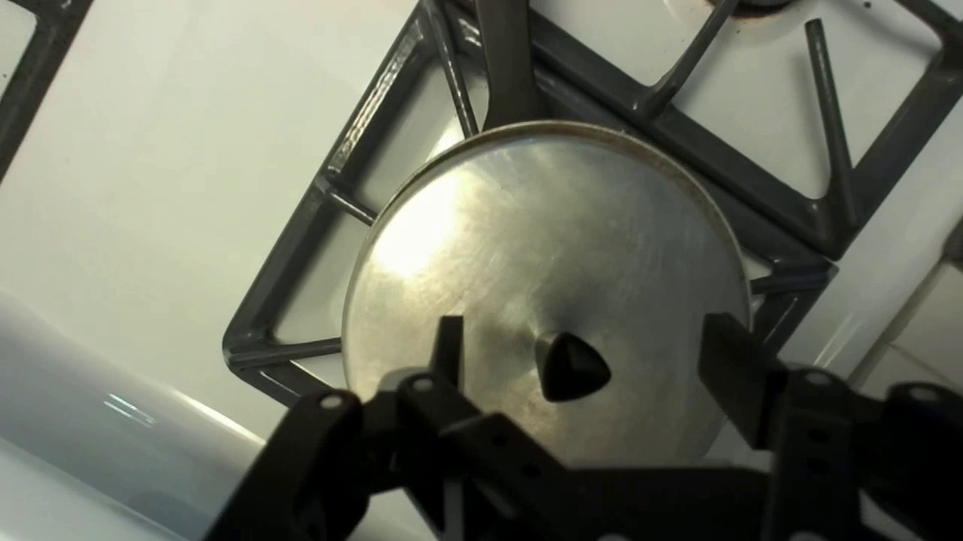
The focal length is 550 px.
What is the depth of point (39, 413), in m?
0.316
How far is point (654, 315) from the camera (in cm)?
20.2
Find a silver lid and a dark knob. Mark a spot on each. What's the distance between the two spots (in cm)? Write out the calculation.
Silver lid: at (572, 225), depth ≈ 19.9 cm
Dark knob: at (575, 367), depth ≈ 17.3 cm
Gap across the image ≈ 4.7 cm
Depth gap = 19.9 − 17.3 = 2.6 cm
Straight-line distance = √(gap across the image² + depth gap²) = √(4.7² + 2.6²) = 5.4 cm
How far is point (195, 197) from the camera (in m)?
0.299
